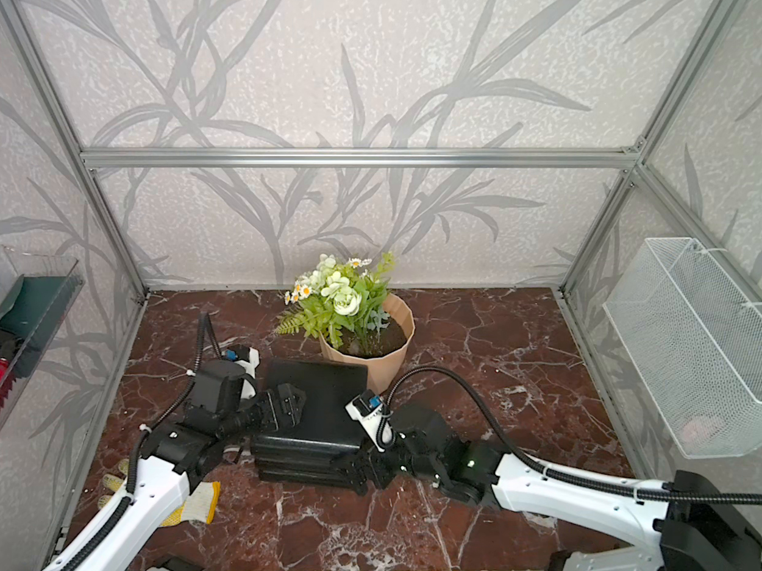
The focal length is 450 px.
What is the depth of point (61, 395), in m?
0.935
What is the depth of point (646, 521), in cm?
44.5
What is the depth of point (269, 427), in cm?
70.1
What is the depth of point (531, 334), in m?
1.130
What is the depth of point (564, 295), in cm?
125.7
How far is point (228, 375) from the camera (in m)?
0.603
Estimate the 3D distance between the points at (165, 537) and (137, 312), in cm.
63.8
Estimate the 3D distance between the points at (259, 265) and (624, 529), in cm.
98.1
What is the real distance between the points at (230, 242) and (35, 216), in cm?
43.1
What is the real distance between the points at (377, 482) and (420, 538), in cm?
21.8
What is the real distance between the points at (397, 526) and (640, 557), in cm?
40.9
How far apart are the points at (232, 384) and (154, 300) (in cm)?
71.5
